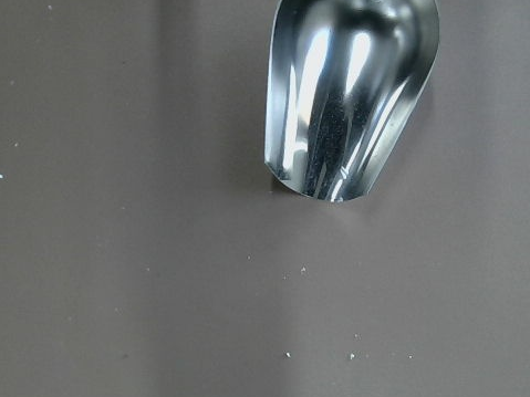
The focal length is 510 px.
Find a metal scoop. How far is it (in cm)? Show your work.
Pixel: (355, 25)
Edges: (270, 57), (427, 76)
Apparent span = √((427 − 270)² + (76 − 57)²) = 158 px
Real span ≈ 9.3 cm
Depth = focal length × real span ÷ apparent span = 510 × 9.3 ÷ 158 = 30.0 cm
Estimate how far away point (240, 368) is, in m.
0.33
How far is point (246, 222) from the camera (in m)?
0.33
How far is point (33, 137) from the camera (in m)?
0.34
